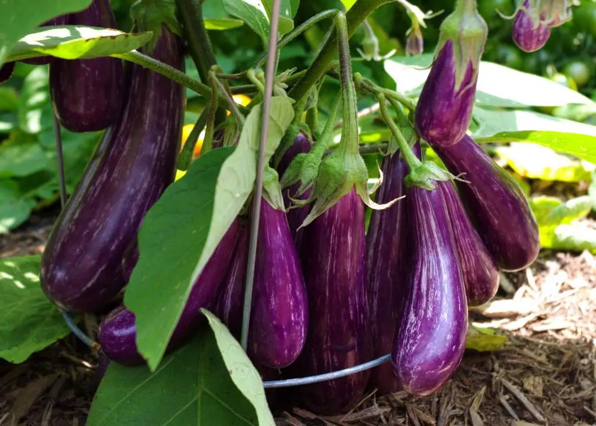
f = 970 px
Input: Tell me if the purple eggplant at <116, 190> is wider than 100 mm. Write 1 for yes and 0 for no.
Output: 0
Input: What does the metal wire support at <327, 375> measure across?
Output: Around 3 mm
Input: What does the eggplant stem at <171, 75> measure across?
Output: Around 6 mm
Input: I want to know how far the purple eggplant at <116, 190> is from the camera.
Output: Around 575 mm
Input: Roughly how far is the green leaf at <194, 227> from the plant stem at <347, 88> in the actual scene?
Output: Around 110 mm
Input: What is the true length of the plant stem at <347, 88>, not its size in pixels?
Output: Around 71 mm
Input: Could you estimate how far the plant stem at <347, 88> is from the camera?
Output: Around 489 mm
Input: How long is the purple eggplant at <116, 190>?
Output: Around 176 mm
